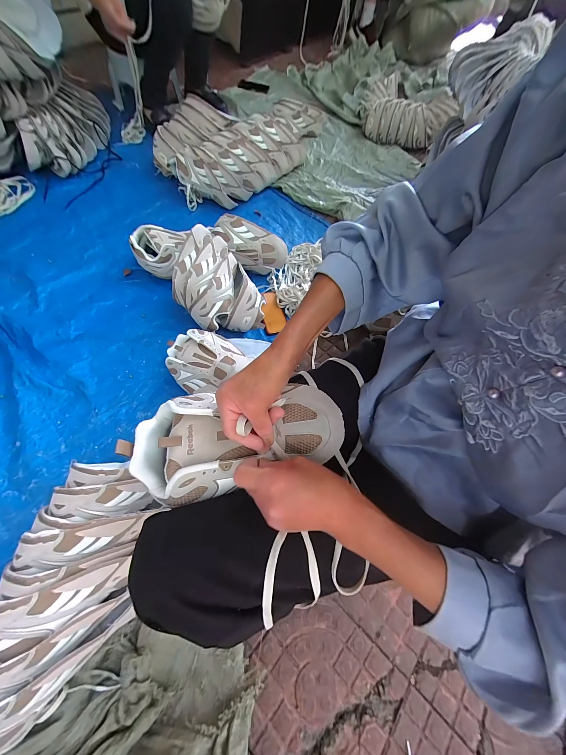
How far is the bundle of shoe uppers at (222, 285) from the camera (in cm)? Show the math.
Endpoints: (192, 228), (258, 325)
Actual span: about 33.8 cm
Span in pixels = sqrt((258 - 192)^2 + (325 - 228)^2) = 117 px
Focal length: about 270 px
Distance = focal length * actual span / span in pixels = 270 * 33.8 / 117 = 78.0 cm
